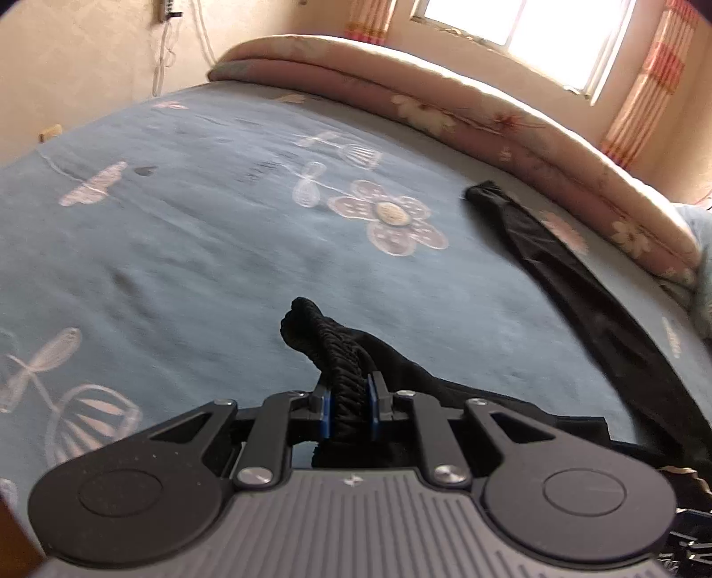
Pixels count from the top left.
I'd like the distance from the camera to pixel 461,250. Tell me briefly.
The distance from the camera to pixel 461,250 is 457mm.
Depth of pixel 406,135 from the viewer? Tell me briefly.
From the lens, pixel 406,135 is about 756mm away.
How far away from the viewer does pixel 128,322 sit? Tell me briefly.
In camera coordinates, pixel 128,322 has a depth of 249mm.
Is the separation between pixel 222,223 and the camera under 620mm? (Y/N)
Y
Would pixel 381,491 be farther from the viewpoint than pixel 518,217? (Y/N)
N
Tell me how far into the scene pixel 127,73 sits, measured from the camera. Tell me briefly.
From the viewpoint of this photo, pixel 127,73 is 897mm away.
